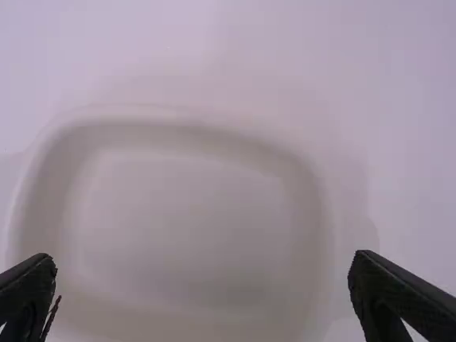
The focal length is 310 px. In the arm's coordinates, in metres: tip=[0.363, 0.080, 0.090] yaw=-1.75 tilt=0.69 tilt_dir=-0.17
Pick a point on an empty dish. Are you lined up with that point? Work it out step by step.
Empty dish: pixel (185, 215)
Spot straight below the gripper: (208, 247)
Gap right in the picture ≈ -0.016 m
Gap up in the picture ≈ 0.021 m
Picture right, in the arm's axes = (cos(yaw), sin(yaw)) = (cos(-1.75), sin(-1.75)) = (-0.178, -0.984)
Picture up, in the arm's axes = (-sin(yaw), cos(yaw)) = (0.984, -0.178)
Move = gap right × picture right + gap up × picture up = -0.016 × (-0.178, -0.984) + 0.021 × (0.984, -0.178) = (0.024, 0.012) m
Target = tip + move = (0.363, 0.080) + (0.024, 0.012) = (0.387, 0.092) m
Length of the move = √(0.024² + 0.012²) = 0.027 m
Lined up (within 0.02 m)? 0.027 ≥ 0.02, so no
